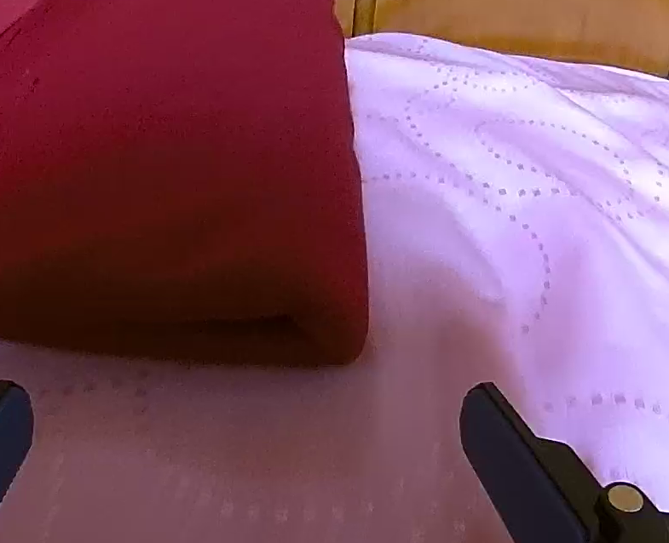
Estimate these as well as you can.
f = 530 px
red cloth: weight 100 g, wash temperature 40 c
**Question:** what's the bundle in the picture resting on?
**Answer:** a pale patterned sheet

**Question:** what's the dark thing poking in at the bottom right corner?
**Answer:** a gripper finger

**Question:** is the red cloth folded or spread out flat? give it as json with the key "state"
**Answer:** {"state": "folded"}

**Question:** nearer the camera? the surface at (580, 221) or the surface at (431, 101)
**Answer:** the surface at (580, 221)

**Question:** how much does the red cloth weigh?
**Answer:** 100 g

